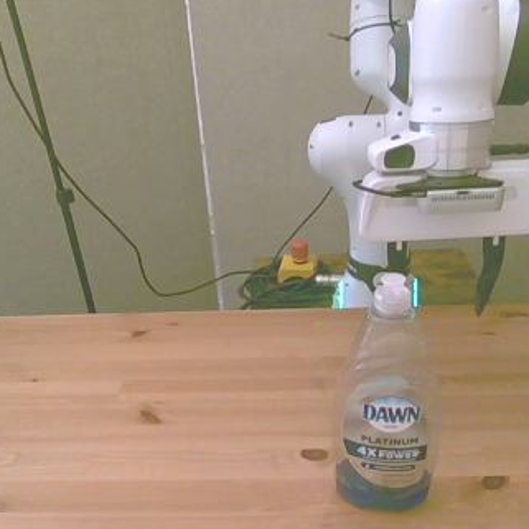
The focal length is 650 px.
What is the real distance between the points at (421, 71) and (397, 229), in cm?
16.0
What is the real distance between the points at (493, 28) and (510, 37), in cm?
8.9
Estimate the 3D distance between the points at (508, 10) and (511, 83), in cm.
7.9
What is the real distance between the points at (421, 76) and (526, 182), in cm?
16.0
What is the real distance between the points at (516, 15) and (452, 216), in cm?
22.2
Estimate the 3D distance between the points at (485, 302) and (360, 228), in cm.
17.6
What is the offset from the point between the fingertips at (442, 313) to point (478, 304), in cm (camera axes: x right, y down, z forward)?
4.0, -1.1, -1.3
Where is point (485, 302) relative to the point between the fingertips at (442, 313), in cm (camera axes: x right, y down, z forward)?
4.5, -1.2, -1.9
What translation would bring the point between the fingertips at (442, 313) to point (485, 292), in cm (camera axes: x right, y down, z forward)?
4.4, -2.3, -2.5
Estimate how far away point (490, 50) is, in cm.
61.4
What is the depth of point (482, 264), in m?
0.74
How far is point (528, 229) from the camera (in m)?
0.71
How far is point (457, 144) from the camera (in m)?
0.65
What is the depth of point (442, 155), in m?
0.65
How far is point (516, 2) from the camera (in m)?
0.72
